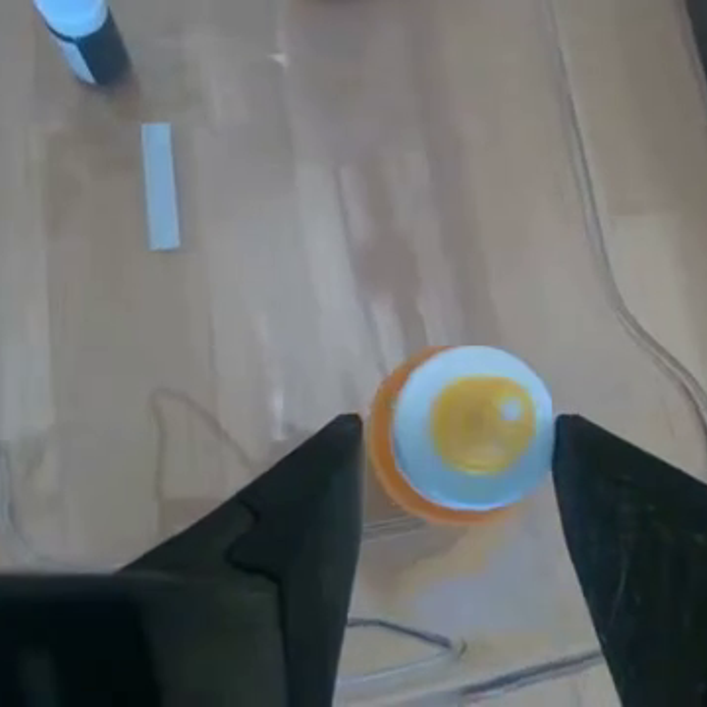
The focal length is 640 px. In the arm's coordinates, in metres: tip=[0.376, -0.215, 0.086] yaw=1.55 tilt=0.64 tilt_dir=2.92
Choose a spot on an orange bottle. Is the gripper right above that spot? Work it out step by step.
Orange bottle: pixel (454, 433)
Going straight down, the gripper lands at: (454, 461)
Gap right in the image ≈ -0.001 m
Gap up in the image ≈ 0.004 m
Image right, in the arm's axes = (cos(yaw), sin(yaw)) = (cos(1.55), sin(1.55)) = (0.021, 1.000)
Image up, in the arm's axes = (-sin(yaw), cos(yaw)) = (-1.000, 0.021)
Move = gap right · image right + gap up · image up = -0.001 · (0.021, 1.000) + 0.004 · (-1.000, 0.021) = (-0.004, -0.001) m
Target = tip + move = (0.376, -0.215) + (-0.004, -0.001) = (0.372, -0.216) m
Distance to move = √((-0.004)² + (-0.001)²) = 0.004 m
Lined up (within 0.02 m)? 0.004 < 0.02, so yes
